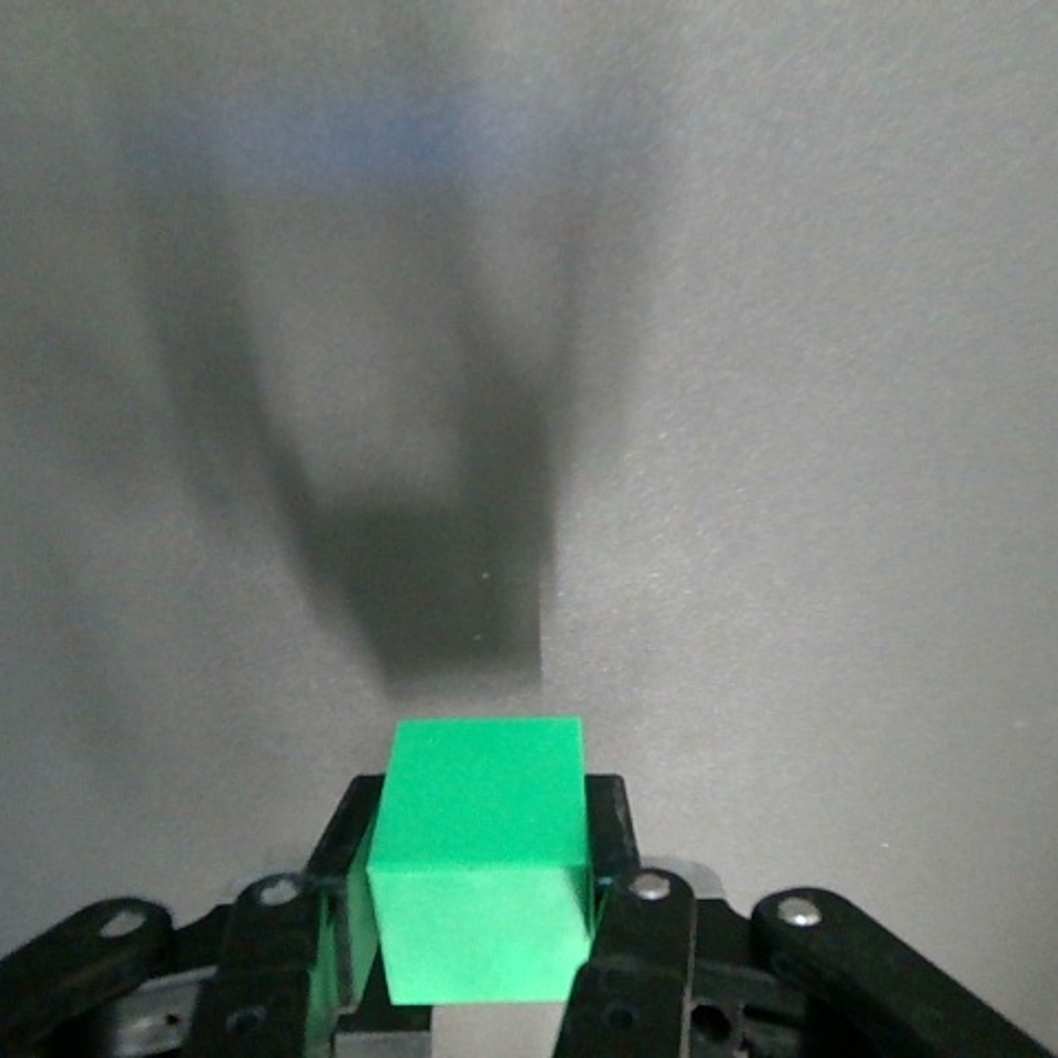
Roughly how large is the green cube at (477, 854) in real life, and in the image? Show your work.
Actual size ≈ 4.5 cm
Opposite edges: (474, 720), (482, 1002)
Size in pixels = √((482 − 474)² + (1002 − 720)²) = 282 px
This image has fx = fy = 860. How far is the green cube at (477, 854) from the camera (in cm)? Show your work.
Depth = focal length × actual size ÷ size in pixels = 860 × 4.5 ÷ 282 = 13.7 cm
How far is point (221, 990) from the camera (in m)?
0.090
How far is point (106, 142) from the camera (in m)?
0.139
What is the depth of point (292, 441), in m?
0.167
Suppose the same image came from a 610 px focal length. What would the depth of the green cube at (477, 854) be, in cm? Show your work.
Depth = focal length × actual size ÷ size in pixels = 610 × 4.5 ÷ 282 = 9.7 cm
